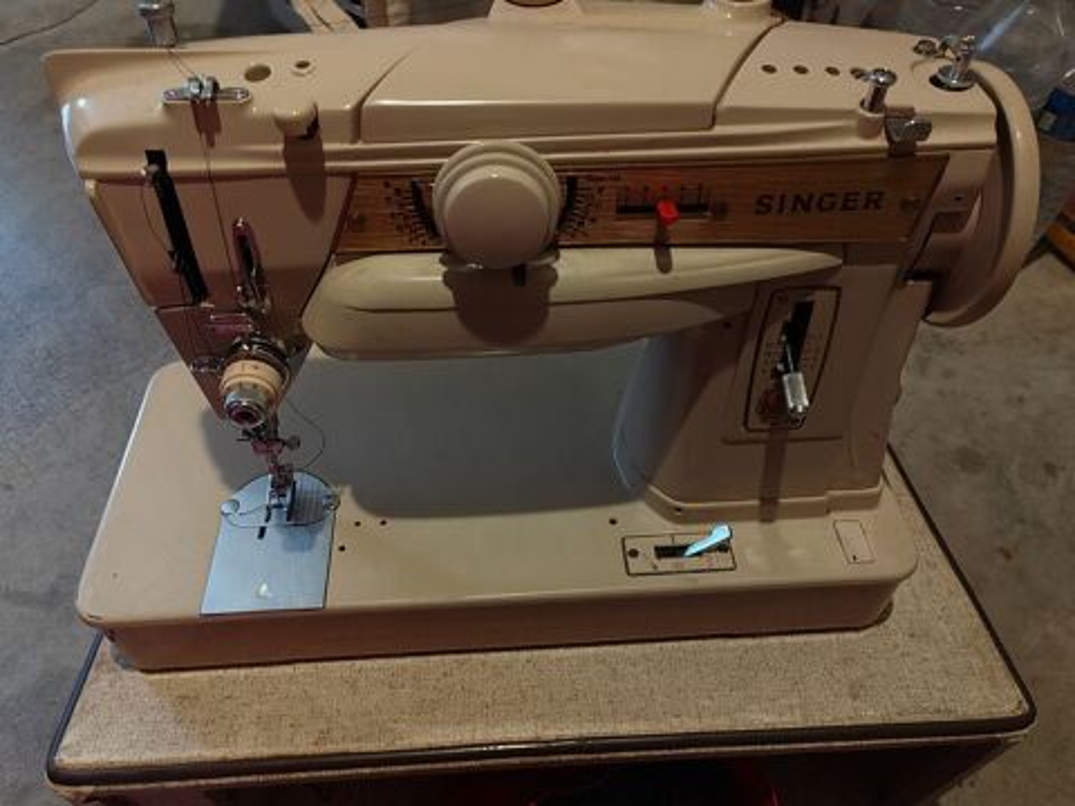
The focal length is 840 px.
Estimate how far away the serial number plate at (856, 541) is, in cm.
38.2
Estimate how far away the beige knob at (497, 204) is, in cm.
26.9
